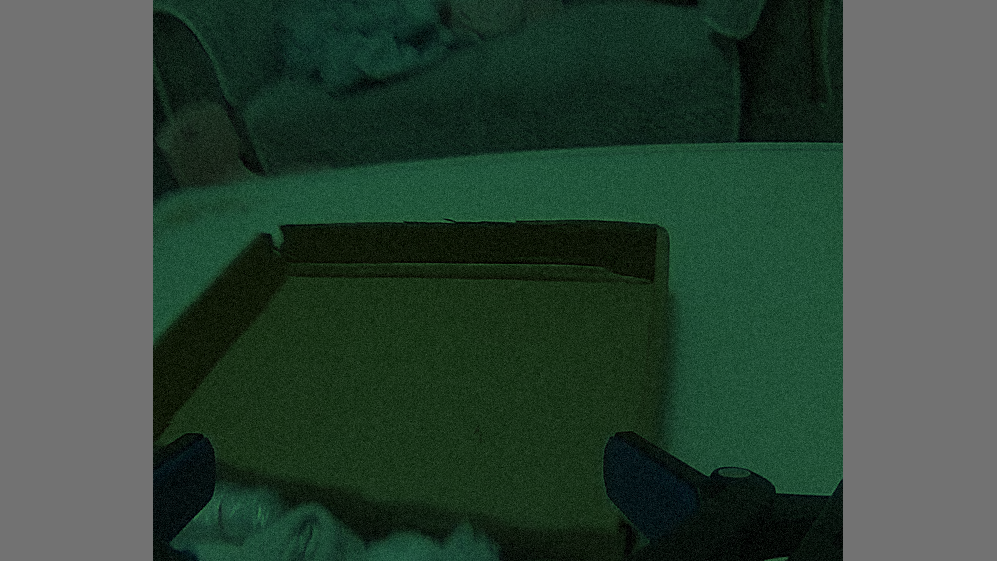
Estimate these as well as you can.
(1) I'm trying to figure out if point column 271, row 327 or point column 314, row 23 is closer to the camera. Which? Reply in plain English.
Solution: Point column 271, row 327, it seems.
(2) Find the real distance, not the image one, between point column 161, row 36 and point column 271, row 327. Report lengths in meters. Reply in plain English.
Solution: The distance is about 1.26 meters.
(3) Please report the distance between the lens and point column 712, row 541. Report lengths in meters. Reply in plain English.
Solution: I'd say 0.07 meters.
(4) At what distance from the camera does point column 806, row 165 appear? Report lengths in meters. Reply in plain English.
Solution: Around 0.52 meters.
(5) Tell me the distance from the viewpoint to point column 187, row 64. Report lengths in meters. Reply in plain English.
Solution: I'd estimate 1.31 meters.
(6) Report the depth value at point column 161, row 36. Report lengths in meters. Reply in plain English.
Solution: Around 1.26 meters.
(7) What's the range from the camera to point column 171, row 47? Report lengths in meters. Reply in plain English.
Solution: It's roughly 1.28 meters from the lens.
